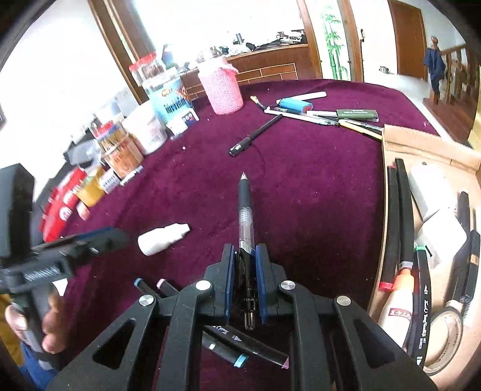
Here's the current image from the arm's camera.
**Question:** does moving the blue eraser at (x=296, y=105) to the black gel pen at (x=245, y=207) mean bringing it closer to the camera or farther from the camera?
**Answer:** closer

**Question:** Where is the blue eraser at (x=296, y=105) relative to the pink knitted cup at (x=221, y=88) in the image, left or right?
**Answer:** right

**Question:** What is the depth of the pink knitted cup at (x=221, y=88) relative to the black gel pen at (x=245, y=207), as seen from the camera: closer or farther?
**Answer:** farther

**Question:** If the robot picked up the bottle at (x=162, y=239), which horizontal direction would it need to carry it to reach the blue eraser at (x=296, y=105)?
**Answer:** right

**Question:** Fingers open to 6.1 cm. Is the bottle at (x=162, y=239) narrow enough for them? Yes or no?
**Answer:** yes

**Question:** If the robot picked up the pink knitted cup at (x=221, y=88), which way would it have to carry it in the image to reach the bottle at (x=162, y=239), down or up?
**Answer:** down

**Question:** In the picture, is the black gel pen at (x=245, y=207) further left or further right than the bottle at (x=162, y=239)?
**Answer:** right

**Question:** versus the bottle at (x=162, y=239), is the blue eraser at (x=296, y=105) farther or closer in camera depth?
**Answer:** farther

